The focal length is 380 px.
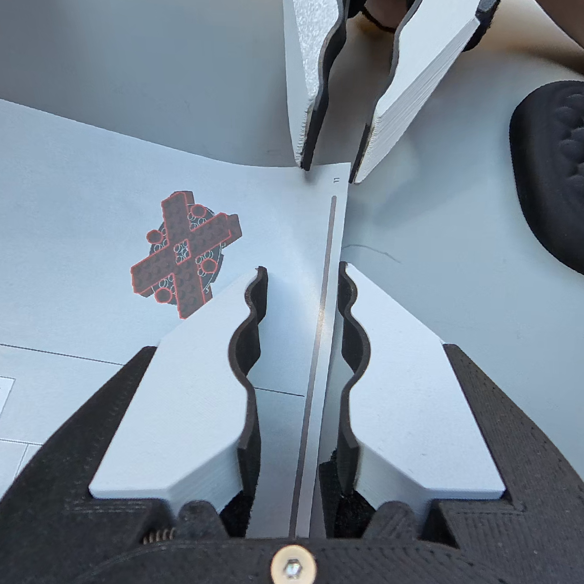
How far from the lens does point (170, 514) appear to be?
2.53 inches

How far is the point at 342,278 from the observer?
0.12 meters

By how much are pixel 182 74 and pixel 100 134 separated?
0.05 m

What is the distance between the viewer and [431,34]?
0.13m

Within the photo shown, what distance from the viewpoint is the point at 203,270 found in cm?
15.6

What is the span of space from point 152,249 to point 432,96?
17.9 cm

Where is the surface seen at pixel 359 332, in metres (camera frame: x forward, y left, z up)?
(0.098, -0.018, -0.011)

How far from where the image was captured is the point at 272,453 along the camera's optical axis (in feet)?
0.45

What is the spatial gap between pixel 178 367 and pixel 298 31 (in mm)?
123

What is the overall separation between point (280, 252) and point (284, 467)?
8.6 centimetres

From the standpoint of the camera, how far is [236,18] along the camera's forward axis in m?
0.21

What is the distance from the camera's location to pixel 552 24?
0.892 ft

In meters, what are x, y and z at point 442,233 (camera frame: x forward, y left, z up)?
(0.188, -0.074, 0.028)

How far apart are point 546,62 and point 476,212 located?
0.480 feet

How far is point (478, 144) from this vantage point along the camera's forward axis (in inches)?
8.47

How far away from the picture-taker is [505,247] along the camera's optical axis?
0.19 m

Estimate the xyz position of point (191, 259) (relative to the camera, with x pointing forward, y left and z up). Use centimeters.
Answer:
(15.7, 4.0, 1.2)
